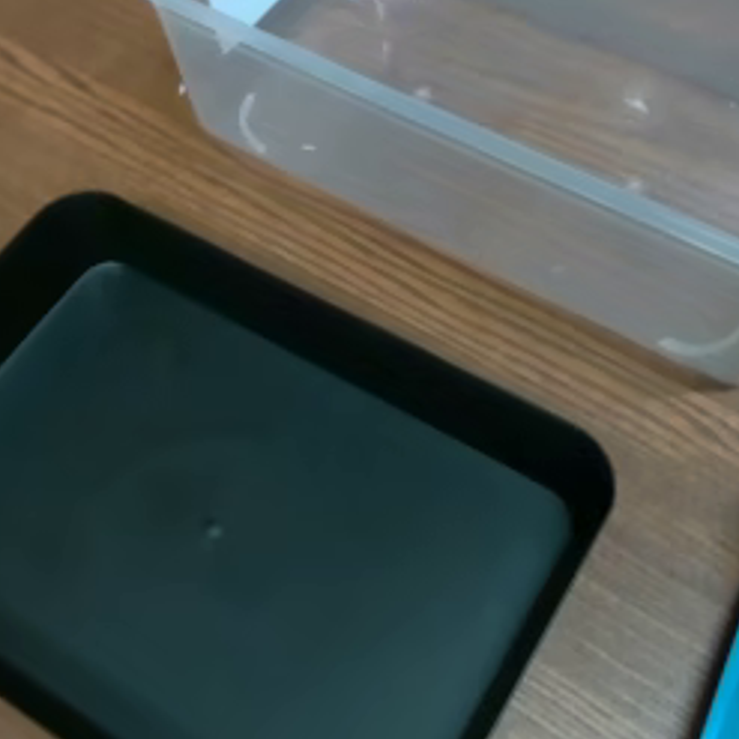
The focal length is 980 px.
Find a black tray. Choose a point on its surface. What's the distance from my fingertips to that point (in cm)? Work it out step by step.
Where the fingertips would meet: pixel (377, 720), depth ~ 9.5 cm
Black tray: pixel (225, 525), depth ~ 39.0 cm
Ahead = object depth - fingertip depth = 39.0 - 9.5 = 29.5 cm
Right of the fingertips ~ -6.4 cm
Down from the fingertips ~ 2.6 cm
Distance = sqrt(ahead**2 + right**2 + down**2) = sqrt(29.5**2 + (-6.4)**2 + 2.6**2) = 30.3 cm
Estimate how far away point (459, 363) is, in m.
0.42
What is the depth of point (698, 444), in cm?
40.2
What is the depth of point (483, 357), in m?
0.42
